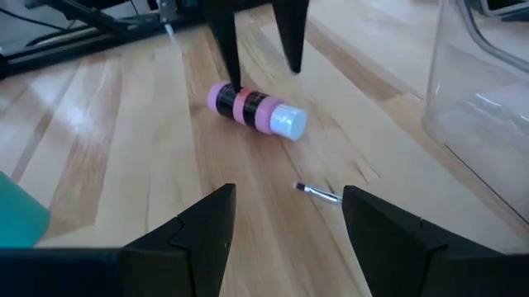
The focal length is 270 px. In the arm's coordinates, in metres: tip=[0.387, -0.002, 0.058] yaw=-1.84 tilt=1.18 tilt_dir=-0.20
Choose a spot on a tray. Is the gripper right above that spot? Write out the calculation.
Tray: at (484, 98)
Going straight down, the gripper lands at: (305, 269)
Gap right in the image: about 0.171 m
Gap up in the image: about 0.133 m
Image right, in the arm's axes = (cos(yaw), sin(yaw)) = (cos(-1.84), sin(-1.84)) = (-0.266, -0.964)
Image up, in the arm's axes = (-sin(yaw), cos(yaw)) = (0.964, -0.266)
Move = gap right * image right + gap up * image up = 0.171 * (-0.266, -0.964) + 0.133 * (0.964, -0.266) = (0.083, -0.200) m
New position = tip + move = (0.387, -0.002) + (0.083, -0.200) = (0.470, -0.202) m
Length of the move = sqrt(0.083^2 + (-0.200)^2) = 0.217 m
Lined up (within 0.02 m)? 0.217 >= 0.02, so no
